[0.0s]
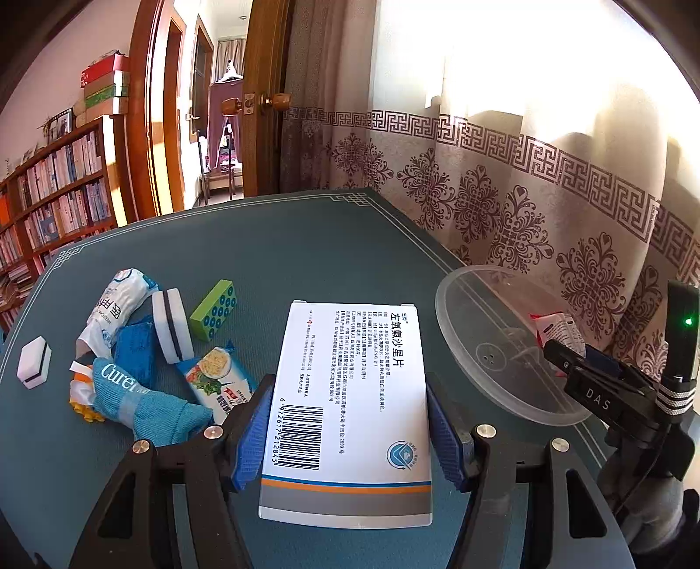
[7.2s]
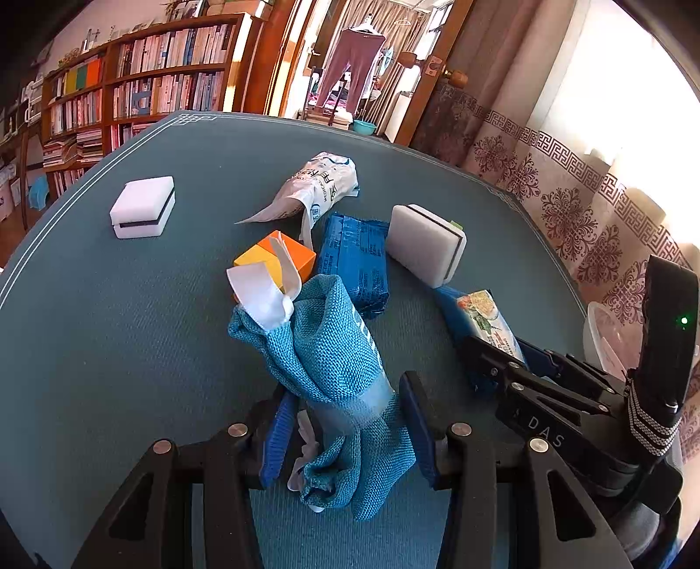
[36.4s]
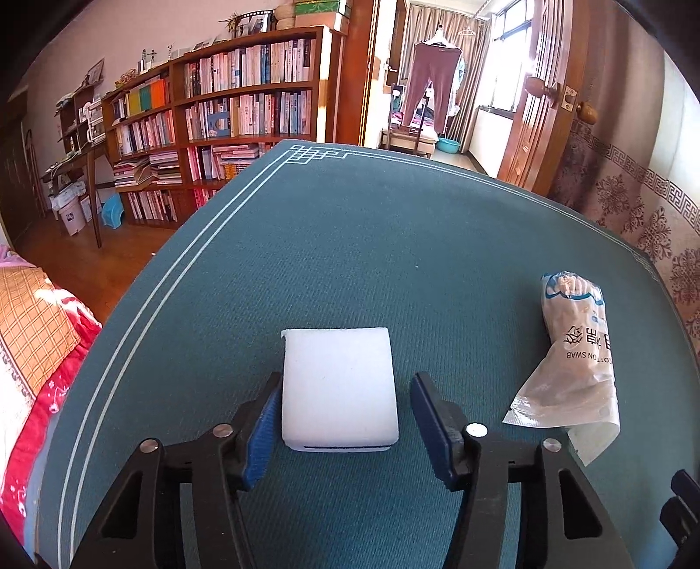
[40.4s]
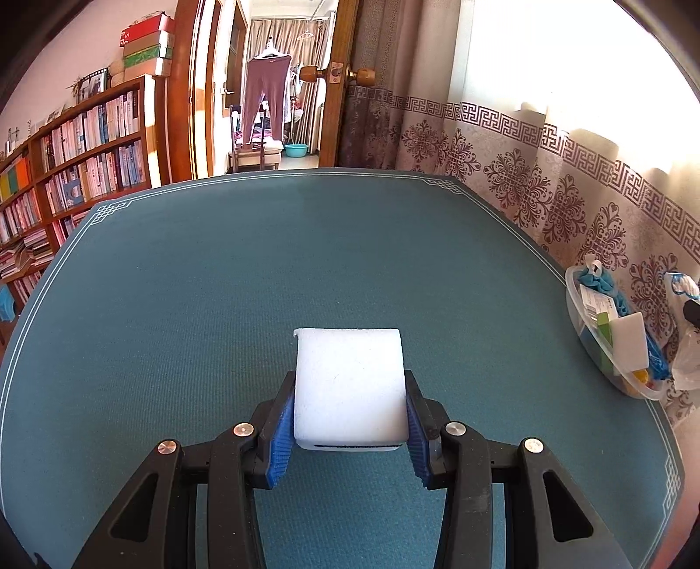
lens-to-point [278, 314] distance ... 19.9 centimeters
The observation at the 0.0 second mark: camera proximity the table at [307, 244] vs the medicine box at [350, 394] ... the medicine box
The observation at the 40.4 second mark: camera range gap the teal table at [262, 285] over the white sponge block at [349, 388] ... 11.8 centimeters
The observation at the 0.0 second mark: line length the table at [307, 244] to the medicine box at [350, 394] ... 30.3 centimeters
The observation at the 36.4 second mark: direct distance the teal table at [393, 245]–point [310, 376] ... 13.4 centimeters
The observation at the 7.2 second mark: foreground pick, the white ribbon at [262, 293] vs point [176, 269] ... the white ribbon at [262, 293]
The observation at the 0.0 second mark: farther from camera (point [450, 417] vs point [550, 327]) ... point [550, 327]
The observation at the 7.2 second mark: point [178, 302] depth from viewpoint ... 14.0 centimeters
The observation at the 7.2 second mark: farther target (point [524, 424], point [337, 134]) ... point [337, 134]
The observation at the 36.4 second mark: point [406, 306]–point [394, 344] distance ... 3.0 centimeters
